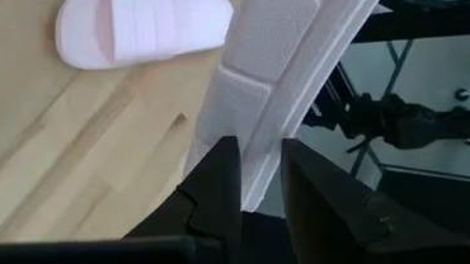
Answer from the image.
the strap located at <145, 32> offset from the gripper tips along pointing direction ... 35.0 centimeters
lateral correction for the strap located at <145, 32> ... Left
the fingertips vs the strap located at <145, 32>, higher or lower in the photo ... Lower
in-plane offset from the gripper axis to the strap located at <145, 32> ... Left 9.7 centimeters, down 5.0 centimeters
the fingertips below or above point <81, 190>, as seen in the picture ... Above
